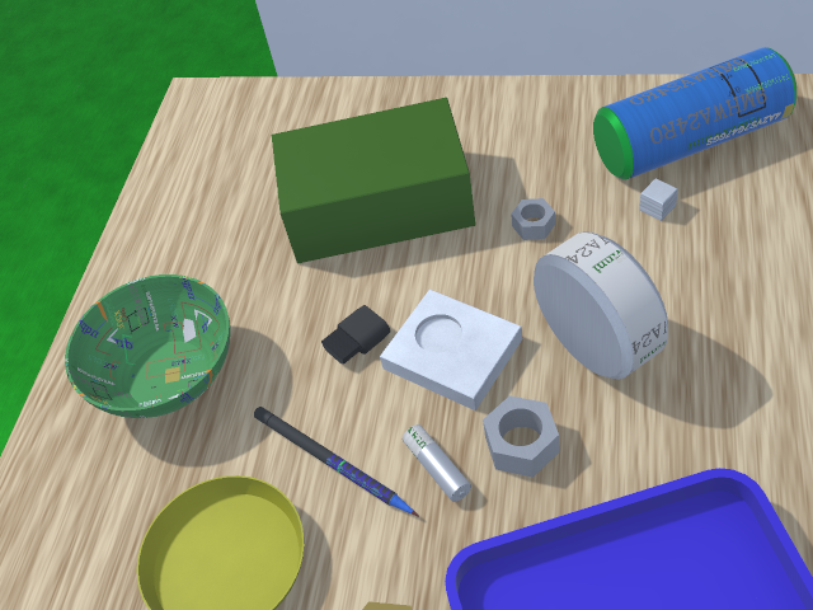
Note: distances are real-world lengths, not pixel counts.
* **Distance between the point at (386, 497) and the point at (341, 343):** 113mm
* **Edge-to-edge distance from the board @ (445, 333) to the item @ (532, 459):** 17mm
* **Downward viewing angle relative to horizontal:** 51 deg
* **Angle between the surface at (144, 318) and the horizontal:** 53 deg
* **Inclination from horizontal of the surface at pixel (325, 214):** 90 deg
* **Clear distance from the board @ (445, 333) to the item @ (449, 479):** 28mm
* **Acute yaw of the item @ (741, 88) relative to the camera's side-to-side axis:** 21 deg
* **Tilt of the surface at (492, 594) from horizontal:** 0 deg
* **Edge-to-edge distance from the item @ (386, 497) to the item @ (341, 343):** 52mm
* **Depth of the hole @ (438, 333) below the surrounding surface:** 4mm
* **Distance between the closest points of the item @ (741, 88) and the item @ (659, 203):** 10mm
